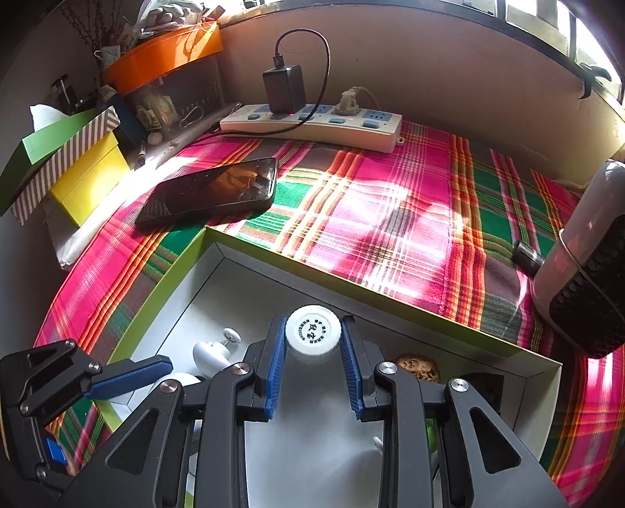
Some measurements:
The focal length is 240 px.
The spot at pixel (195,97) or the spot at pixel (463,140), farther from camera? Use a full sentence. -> Looking at the spot at pixel (195,97) and the spot at pixel (463,140), the one further back is the spot at pixel (195,97).
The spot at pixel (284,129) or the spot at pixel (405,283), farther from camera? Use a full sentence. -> Looking at the spot at pixel (284,129) and the spot at pixel (405,283), the one further back is the spot at pixel (284,129).
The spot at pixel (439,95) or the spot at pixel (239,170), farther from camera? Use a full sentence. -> Looking at the spot at pixel (439,95) and the spot at pixel (239,170), the one further back is the spot at pixel (439,95).
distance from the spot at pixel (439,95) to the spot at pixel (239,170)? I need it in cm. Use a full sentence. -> As the crow flies, the spot at pixel (439,95) to the spot at pixel (239,170) is 32.6 centimeters.
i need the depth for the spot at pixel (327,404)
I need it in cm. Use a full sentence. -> The camera sees the spot at pixel (327,404) at a depth of 11.3 centimeters.
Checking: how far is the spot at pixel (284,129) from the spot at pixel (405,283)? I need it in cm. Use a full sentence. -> Going straight from the spot at pixel (284,129) to the spot at pixel (405,283) covers 23.9 centimeters.
